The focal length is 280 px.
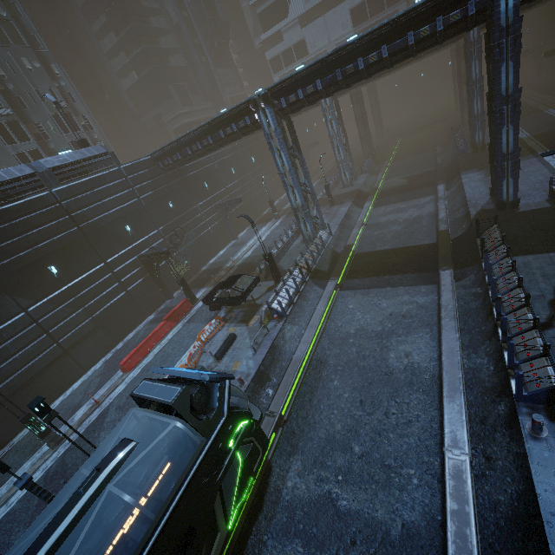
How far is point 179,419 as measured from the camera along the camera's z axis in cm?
742

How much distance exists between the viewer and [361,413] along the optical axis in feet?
36.8

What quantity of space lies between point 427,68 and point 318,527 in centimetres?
9316

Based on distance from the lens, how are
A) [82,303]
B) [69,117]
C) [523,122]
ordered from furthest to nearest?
[69,117] > [523,122] > [82,303]

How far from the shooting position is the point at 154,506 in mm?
7191

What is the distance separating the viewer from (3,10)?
29031 mm

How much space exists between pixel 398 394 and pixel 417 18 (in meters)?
18.4

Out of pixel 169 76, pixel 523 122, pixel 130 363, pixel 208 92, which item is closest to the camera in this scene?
pixel 130 363

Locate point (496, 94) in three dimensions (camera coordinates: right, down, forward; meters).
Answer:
(11.66, -9.76, 14.77)

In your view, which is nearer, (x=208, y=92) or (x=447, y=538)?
(x=447, y=538)

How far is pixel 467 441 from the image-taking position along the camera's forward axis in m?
8.43

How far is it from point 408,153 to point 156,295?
42058mm

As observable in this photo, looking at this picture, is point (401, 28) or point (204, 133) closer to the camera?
point (401, 28)

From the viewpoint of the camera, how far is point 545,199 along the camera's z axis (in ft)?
55.8

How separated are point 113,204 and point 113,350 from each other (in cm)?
1199

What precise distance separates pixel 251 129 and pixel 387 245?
1398cm

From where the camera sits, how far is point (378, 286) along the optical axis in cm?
1778

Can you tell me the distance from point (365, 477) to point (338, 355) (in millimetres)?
5638

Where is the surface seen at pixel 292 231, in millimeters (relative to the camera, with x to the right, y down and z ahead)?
(1476, -4511, 26984)

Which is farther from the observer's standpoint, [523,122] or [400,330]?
[523,122]

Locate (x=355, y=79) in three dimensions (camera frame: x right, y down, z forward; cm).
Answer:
(483, -1233, 1727)

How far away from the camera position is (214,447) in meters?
7.63

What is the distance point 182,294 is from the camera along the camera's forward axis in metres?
26.4
